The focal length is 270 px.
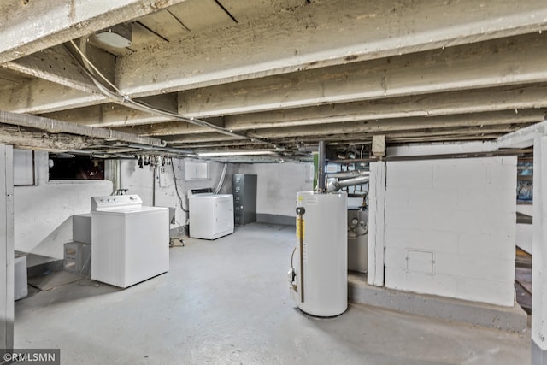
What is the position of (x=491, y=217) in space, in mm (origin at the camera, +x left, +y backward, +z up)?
(-2058, -2543, -332)

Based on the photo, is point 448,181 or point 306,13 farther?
point 448,181

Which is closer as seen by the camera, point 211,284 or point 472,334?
point 472,334

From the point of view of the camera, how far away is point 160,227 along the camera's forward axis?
3.74 m

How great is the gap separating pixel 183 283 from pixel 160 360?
1.47 meters

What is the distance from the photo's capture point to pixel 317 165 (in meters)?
3.04

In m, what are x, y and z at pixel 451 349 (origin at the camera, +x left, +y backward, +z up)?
(-1.45, -2.19, -1.36)

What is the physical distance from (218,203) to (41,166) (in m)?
2.96

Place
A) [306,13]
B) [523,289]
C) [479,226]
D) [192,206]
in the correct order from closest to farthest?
1. [306,13]
2. [479,226]
3. [523,289]
4. [192,206]

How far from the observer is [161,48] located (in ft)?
3.56

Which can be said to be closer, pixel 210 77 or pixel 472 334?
pixel 210 77

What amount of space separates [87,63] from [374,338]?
2.74 metres

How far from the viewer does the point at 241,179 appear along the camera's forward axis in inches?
281

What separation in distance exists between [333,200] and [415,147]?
107 cm

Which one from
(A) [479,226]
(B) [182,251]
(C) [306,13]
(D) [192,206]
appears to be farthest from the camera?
(D) [192,206]

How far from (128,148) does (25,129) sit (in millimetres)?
1143

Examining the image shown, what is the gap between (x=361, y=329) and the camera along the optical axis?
2.47 m

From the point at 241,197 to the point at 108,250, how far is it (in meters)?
4.01

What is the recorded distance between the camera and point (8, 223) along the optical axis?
207 cm

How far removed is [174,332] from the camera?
239cm

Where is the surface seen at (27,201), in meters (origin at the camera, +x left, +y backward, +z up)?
(3.20, -3.50, -0.25)

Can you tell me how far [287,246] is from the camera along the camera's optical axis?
527cm

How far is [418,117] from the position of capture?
187cm
